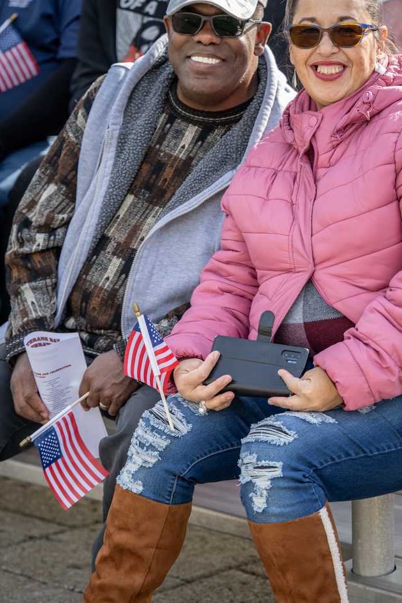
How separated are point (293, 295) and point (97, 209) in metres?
0.79

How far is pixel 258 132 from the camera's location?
289 cm

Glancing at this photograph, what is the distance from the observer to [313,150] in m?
2.50

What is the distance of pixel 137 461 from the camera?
2422 mm

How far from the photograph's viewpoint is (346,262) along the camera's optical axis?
239 cm

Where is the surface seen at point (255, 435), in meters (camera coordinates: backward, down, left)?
(-2.30, 0.28, -0.11)

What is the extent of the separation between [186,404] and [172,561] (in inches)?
13.7

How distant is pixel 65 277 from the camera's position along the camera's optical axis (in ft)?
10.0

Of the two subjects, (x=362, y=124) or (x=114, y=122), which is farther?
(x=114, y=122)

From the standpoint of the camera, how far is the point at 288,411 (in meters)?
2.37

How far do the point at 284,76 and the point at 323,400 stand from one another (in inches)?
44.6

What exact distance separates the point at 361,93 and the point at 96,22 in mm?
1983

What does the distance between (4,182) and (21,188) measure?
425 millimetres

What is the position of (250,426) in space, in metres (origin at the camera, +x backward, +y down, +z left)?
(-2.51, 0.28, -0.11)

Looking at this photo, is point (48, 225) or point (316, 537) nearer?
point (316, 537)

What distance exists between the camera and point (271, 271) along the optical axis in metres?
2.51

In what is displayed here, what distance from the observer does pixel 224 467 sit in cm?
249

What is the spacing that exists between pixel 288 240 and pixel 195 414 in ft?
1.41

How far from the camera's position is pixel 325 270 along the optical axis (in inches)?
94.7

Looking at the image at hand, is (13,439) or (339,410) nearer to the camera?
(339,410)

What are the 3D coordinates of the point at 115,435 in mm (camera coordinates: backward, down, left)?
(-2742, 326, 208)
